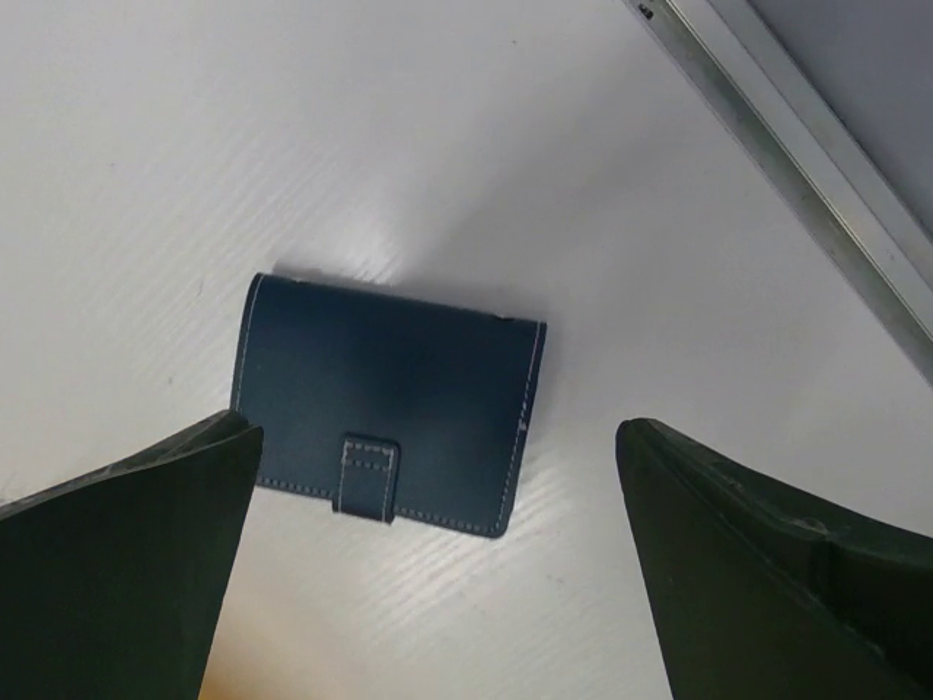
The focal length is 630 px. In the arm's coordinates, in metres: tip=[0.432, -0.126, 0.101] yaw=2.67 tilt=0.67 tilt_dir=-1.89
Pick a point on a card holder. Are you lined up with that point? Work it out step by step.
Card holder: pixel (387, 385)
Spot straight below the gripper: (460, 360)
Error right in the image ~ -0.025 m
Error up in the image ~ -0.010 m
Image right, in the arm's axes = (cos(yaw), sin(yaw)) = (cos(2.67), sin(2.67)) = (-0.891, 0.454)
Image up, in the arm's axes = (-sin(yaw), cos(yaw)) = (-0.454, -0.891)
Move = error right * image right + error up * image up = -0.025 * (-0.891, 0.454) + (-0.010) * (-0.454, -0.891) = (0.027, -0.002) m
Goal = tip + move = (0.432, -0.126) + (0.027, -0.002) = (0.459, -0.128) m
Length of the move = sqrt(0.027**2 + (-0.002)**2) = 0.027 m
Lined up (within 0.02 m)? 0.027 >= 0.02, so no
